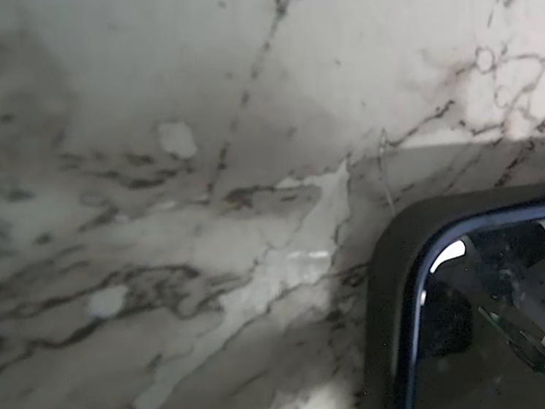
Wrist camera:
If I'm looking through this camera, how far away is pixel x=235, y=133? 8.3 cm from the camera.
Say the depth of pixel x=205, y=135. Pixel x=205, y=135 sits about 8.2 cm away.
How much distance separates the camera from pixel x=414, y=98? About 9.1 cm.
How far does pixel x=257, y=36 lie from the point of view of this shot? About 8.0 cm.
